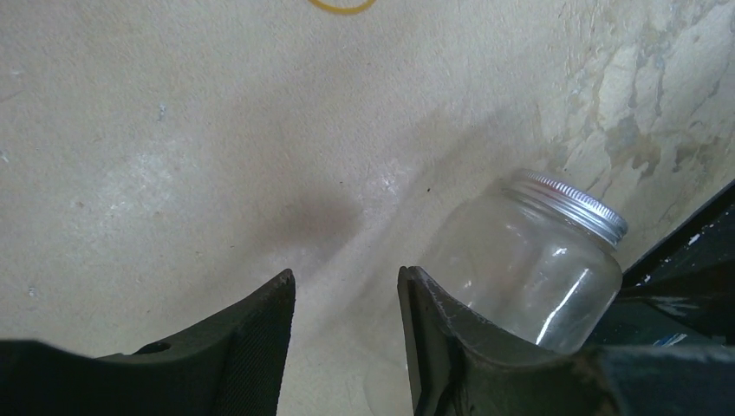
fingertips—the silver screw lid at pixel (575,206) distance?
5.0 in
